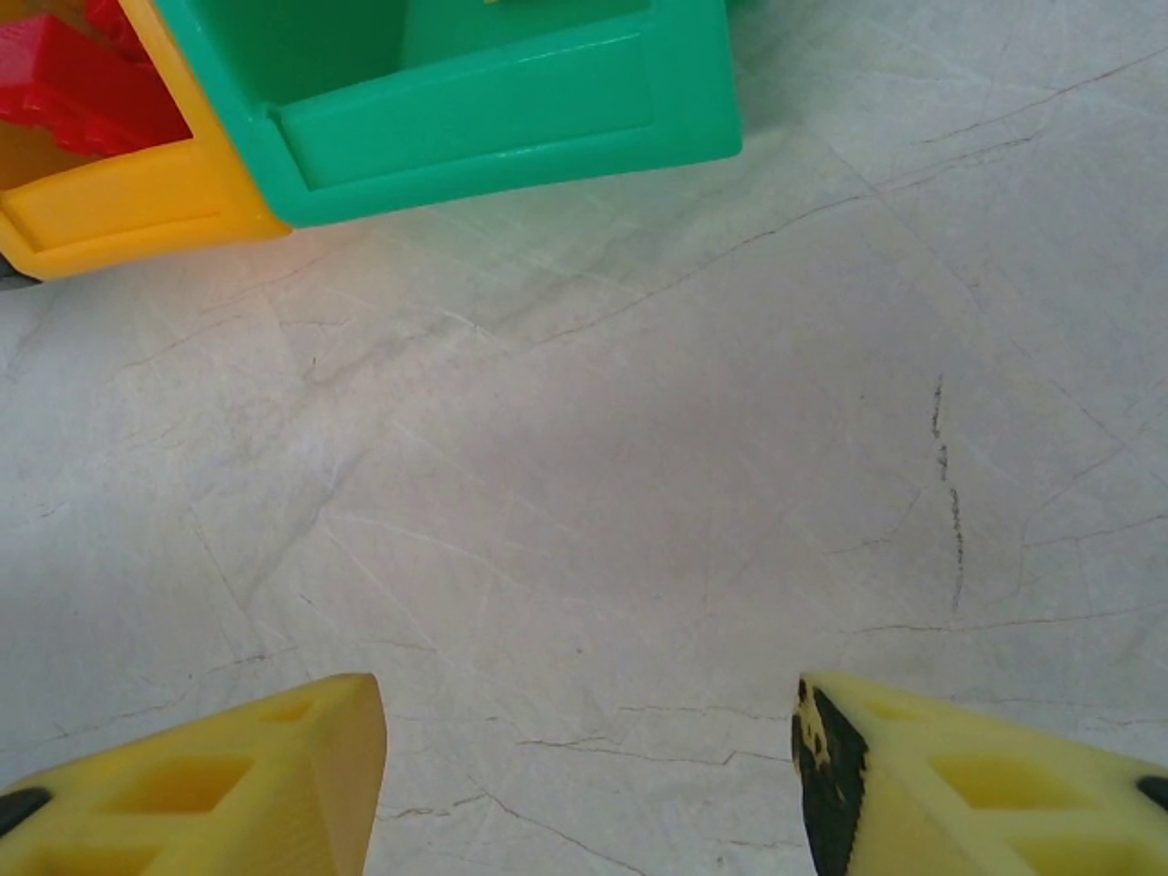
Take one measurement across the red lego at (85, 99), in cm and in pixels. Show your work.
True size ≈ 3.3 cm
Edges: (62, 148), (109, 49)
Size in pixels = √((109 - 62)² + (148 - 49)²) = 110 px
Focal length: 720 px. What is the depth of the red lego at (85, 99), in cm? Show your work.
Distance = focal length × true size / size in pixels = 720 × 3.3 / 110 = 21.6 cm
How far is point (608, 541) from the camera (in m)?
0.167
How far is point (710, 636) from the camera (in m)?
0.153
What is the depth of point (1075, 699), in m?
0.124
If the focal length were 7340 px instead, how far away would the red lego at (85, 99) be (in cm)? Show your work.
Distance = focal length × true size / size in pixels = 7340 × 3.3 / 110 = 220.2 cm
